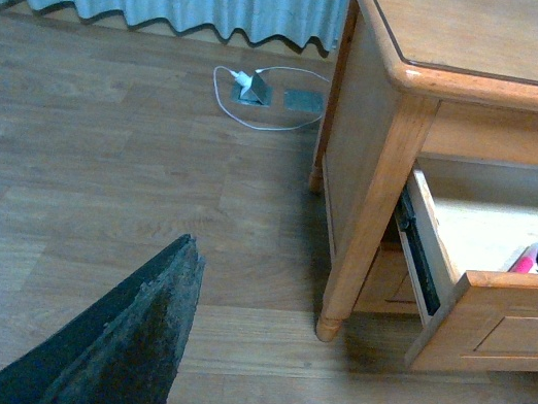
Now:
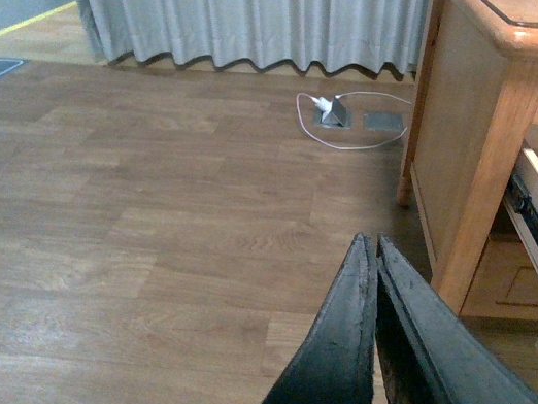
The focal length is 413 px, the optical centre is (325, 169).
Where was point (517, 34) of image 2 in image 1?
[408, 73]
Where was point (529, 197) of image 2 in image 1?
[413, 218]
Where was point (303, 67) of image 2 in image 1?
[225, 34]
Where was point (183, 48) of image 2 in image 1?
[89, 0]
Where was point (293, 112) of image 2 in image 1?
[210, 85]
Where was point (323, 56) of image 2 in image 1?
[246, 24]
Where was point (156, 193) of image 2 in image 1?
[49, 169]
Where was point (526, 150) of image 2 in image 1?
[416, 172]
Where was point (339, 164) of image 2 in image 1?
[254, 145]
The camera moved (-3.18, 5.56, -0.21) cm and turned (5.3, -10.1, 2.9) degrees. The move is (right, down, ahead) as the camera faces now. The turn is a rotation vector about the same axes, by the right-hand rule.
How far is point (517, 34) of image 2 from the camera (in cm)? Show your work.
Same point in image 1: (408, 73)
Lens distortion: small
Corrected for the turn = (408, 73) rotated by (-5.3, 10.1, -2.9) degrees = (481, 103)
Disparity in y = 103 - 34 = 69 px
Pixels from centre = 103 - 169 = -66 px
Depth = (focal length * move down - pixels from centre * move ahead) / disparity = (413 * 5.56 - (-66) * (-0.21)) / 69 = (2296.28 - 13.86) / 69 = 2282.42 / 69 = 33.1 cm
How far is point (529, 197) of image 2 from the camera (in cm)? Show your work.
Same point in image 1: (413, 218)
Lens distortion: small
Corrected for the turn = (413, 218) rotated by (-5.3, 10.1, -2.9) degrees = (499, 255)
Disparity in y = 255 - 197 = 58 px
Pixels from centre = 255 - 169 = 86 px
Depth = (focal length * move down - pixels from centre * move ahead) / disparity = (413 * 5.56 - 86 * (-0.21)) / 58 = (2296.28 - (-18.06)) / 58 = 2314.34 / 58 = 39.9 cm
